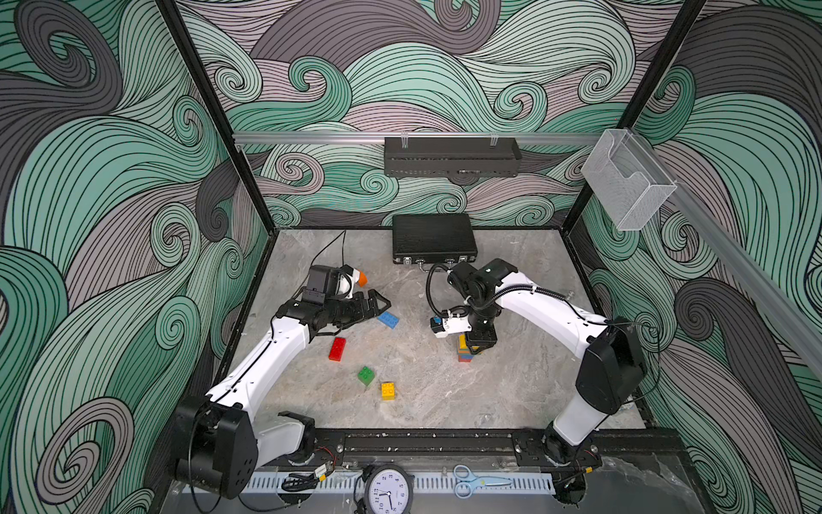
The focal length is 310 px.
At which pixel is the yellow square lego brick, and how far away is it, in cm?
(388, 389), 80.7 cm
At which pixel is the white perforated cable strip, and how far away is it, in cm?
(437, 482), 71.1 cm
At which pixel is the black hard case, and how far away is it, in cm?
(415, 237), 112.6 cm
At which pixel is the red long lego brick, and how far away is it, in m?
(339, 344), 0.909 m
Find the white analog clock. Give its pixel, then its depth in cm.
(389, 489), 67.9 cm
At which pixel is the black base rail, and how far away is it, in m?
(484, 440), 0.769 m
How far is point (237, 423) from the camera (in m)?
0.393
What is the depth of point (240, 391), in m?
0.436
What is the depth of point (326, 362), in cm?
89.8
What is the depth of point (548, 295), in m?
0.537
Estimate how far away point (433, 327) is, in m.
0.732
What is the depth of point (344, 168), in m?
1.083
